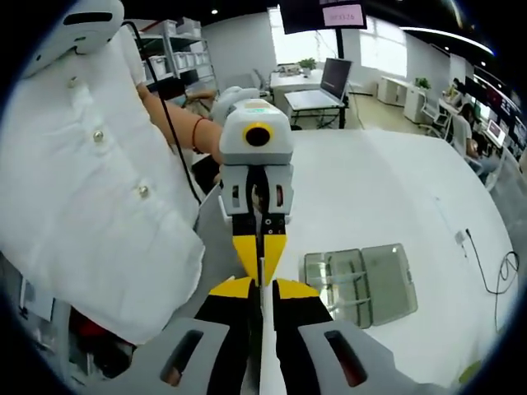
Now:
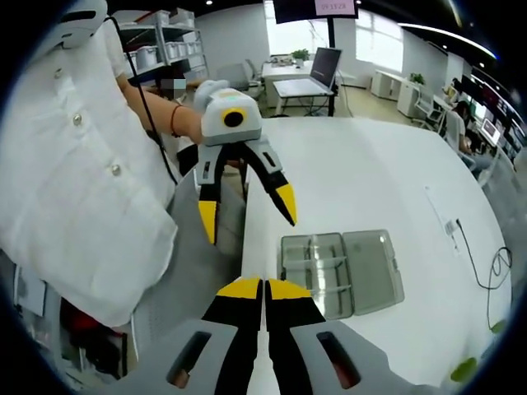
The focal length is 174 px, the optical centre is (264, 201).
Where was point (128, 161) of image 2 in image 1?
[154, 182]
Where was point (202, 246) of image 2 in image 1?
[228, 265]
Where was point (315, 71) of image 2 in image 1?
[325, 82]
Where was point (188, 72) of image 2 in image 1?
[197, 82]
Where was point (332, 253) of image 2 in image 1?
[351, 269]
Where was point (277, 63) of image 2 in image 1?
[284, 73]
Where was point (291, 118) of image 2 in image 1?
[304, 132]
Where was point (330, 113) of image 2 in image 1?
[341, 125]
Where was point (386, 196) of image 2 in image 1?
[400, 209]
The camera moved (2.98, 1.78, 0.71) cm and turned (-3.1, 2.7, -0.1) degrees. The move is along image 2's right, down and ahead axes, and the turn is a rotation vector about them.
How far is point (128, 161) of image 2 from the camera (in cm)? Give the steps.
Match in image 1: (154, 182)
Lens distortion: too large to triangulate
Depth by eye ≈ 16.4 cm
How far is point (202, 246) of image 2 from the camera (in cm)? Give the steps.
Match in image 1: (228, 265)
Lens distortion: small
With the camera's turn undone = (228, 265) rotated by (3.1, -2.7, 0.1) degrees = (220, 255)
Shift in x = 220 - 202 = 18 px
Pixels from centre = 220 - 264 = -44 px
Depth = (focal length · move right - pixels from centre · move ahead) / shift = (174 · 2.98 - (-44) · 0.71) / 18 = (518.52 - (-31.24)) / 18 = 549.76 / 18 = 30.5 cm
